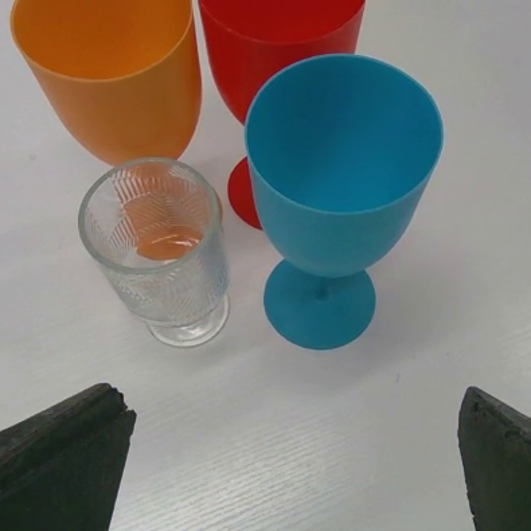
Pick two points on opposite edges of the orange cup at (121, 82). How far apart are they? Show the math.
Physical size ~ 7.5 cm
Opposite edges: (39, 82), (200, 82)
Size in the image = 200 - 39 = 161 px
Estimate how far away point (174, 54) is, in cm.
25.9
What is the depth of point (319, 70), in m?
0.259
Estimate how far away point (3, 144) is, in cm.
43.6
